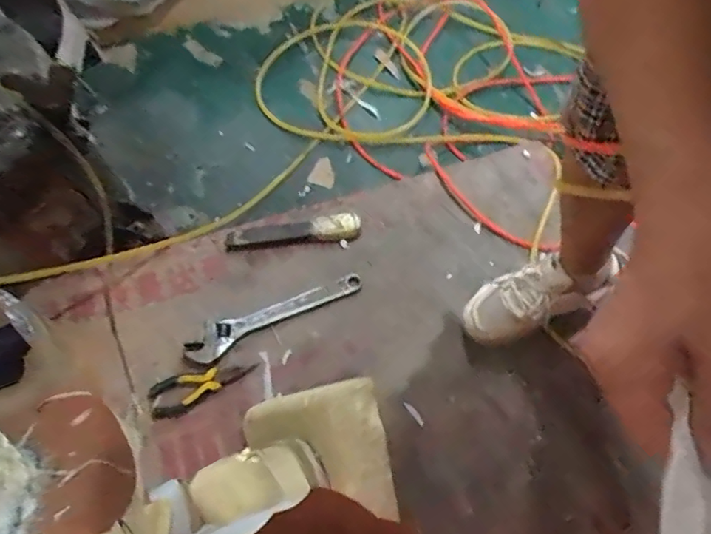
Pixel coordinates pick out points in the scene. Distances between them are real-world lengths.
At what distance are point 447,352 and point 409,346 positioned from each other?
5.7cm

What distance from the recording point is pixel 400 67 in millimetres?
1245

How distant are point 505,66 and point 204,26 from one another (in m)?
0.660

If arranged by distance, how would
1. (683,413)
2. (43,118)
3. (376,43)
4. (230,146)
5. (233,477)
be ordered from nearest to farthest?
(683,413) → (233,477) → (43,118) → (230,146) → (376,43)

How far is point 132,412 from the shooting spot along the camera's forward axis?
737 millimetres

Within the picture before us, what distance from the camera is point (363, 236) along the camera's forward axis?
35.25 inches

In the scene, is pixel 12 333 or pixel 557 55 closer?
pixel 12 333

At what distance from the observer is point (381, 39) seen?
4.177 feet

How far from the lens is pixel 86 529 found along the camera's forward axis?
0.294 m

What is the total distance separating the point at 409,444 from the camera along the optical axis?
77.0cm

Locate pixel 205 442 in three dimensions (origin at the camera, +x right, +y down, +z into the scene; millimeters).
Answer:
(-212, 248, 782)

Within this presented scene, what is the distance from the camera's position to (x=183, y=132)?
109.6 centimetres

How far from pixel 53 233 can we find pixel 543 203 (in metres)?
0.764

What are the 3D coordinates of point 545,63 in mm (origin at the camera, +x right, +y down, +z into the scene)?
(428, -458, 1252)

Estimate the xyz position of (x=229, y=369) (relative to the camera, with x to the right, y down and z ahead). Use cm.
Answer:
(-18.3, 14.8, 80.4)

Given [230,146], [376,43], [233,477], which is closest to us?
[233,477]

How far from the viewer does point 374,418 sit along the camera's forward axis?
527 millimetres

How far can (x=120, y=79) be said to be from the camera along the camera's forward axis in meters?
1.023

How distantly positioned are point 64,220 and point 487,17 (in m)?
1.033

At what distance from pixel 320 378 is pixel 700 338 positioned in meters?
0.647

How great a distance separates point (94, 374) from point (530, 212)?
0.710 metres

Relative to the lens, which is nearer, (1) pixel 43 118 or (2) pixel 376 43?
(1) pixel 43 118

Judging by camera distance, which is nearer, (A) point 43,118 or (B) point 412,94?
(A) point 43,118
